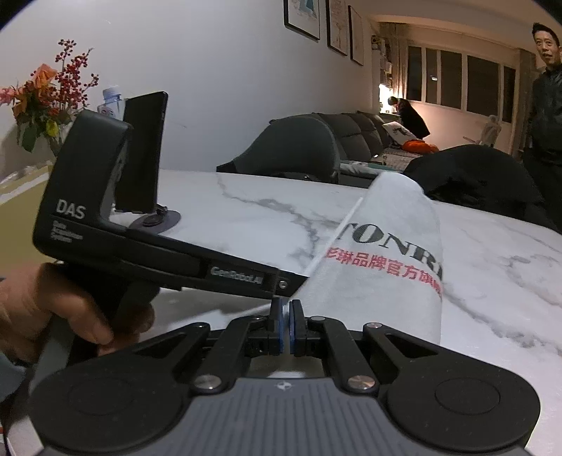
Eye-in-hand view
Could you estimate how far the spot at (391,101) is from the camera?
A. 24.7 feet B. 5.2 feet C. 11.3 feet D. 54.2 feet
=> C
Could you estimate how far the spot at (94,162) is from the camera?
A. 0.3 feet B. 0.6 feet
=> A
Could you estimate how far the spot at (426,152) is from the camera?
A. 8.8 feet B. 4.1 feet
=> A
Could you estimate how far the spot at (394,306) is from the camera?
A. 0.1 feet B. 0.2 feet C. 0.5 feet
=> C
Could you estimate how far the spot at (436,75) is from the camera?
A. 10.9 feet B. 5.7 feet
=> A
